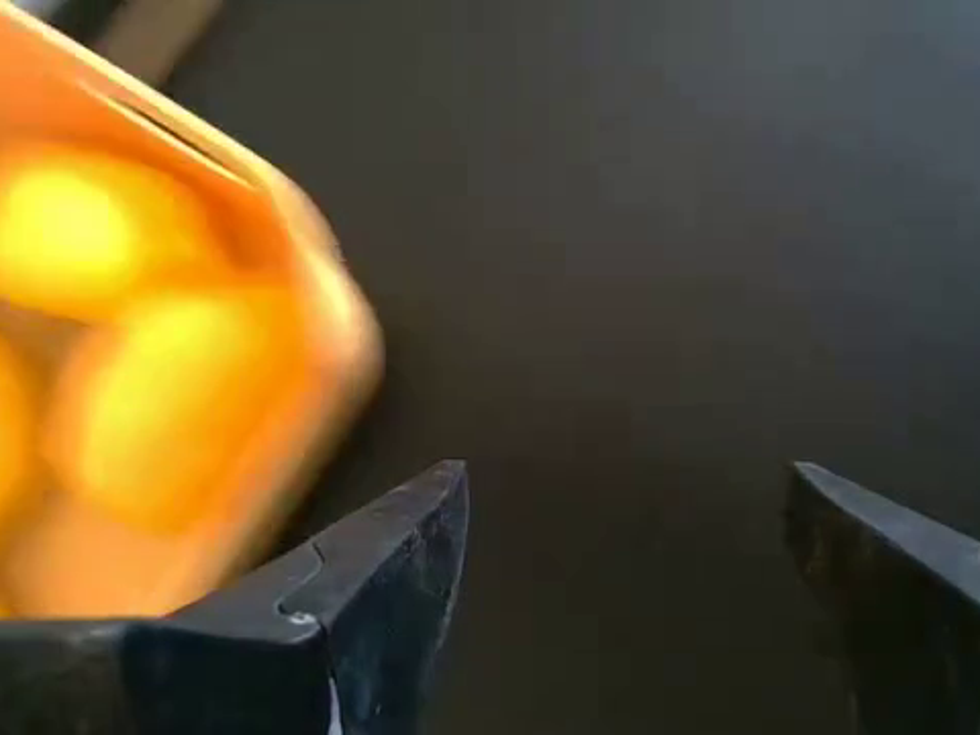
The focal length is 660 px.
Query: how far from the yellow lemon seen at (72,227) are the gripper tips right now
Result: About 17.2 cm
